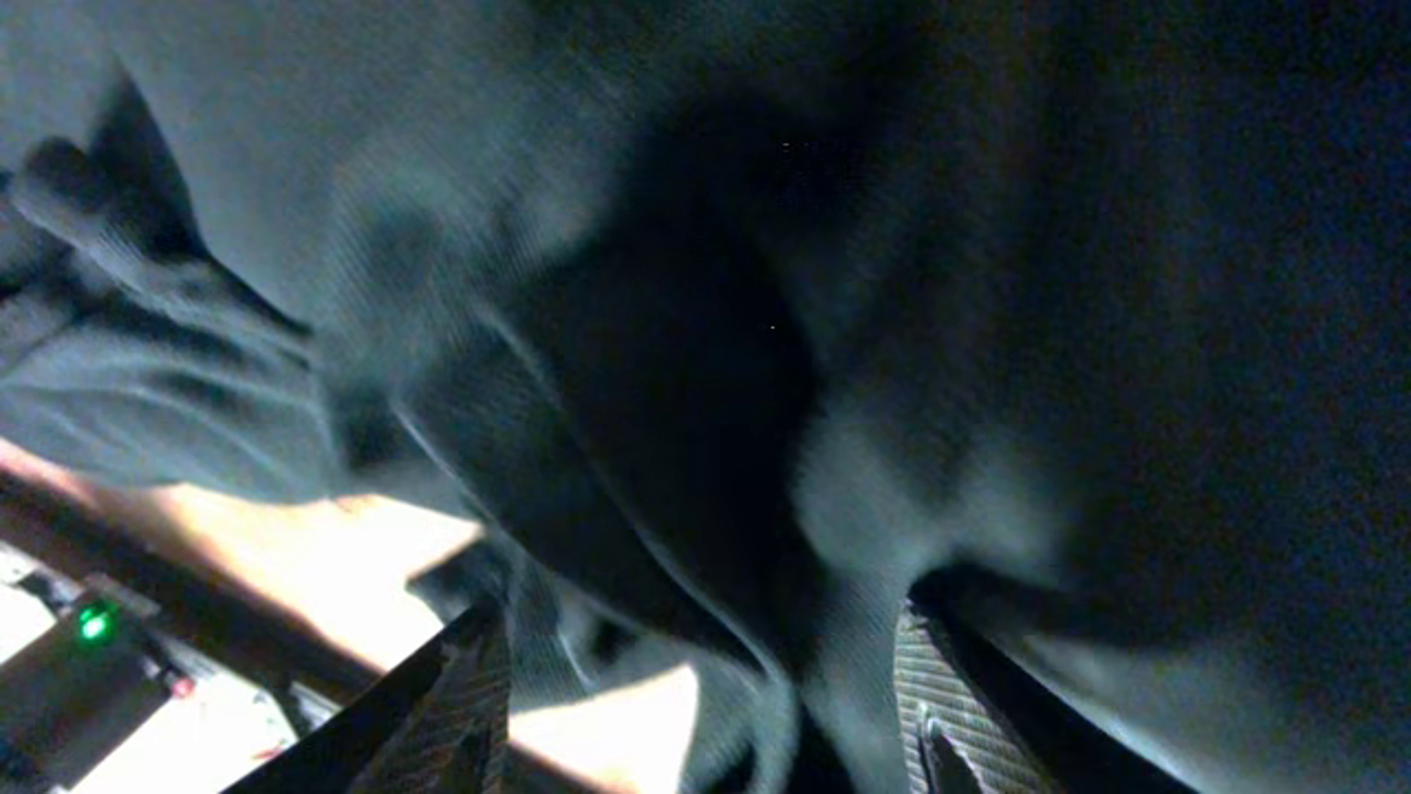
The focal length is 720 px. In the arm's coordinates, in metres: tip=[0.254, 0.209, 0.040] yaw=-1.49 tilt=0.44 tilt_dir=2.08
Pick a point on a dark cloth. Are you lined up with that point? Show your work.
Dark cloth: at (834, 305)
Going straight down, the gripper lands at: (771, 511)
Offset right in the image ≈ 0.006 m
Offset up in the image ≈ 0.037 m
Image right, in the arm's axes = (cos(yaw), sin(yaw)) = (cos(-1.49), sin(-1.49)) = (0.081, -0.997)
Image up, in the arm's axes = (-sin(yaw), cos(yaw)) = (0.997, 0.081)
Move = offset right × image right + offset up × image up = 0.006 × (0.081, -0.997) + 0.037 × (0.997, 0.081) = (0.037, -0.003) m
New position = tip + move = (0.254, 0.209) + (0.037, -0.003) = (0.291, 0.206) m
Length of the move = √(0.037² + (-0.003)²) = 0.037 m
Lined up (within 0.02 m)? 0.037 ≥ 0.02, so no
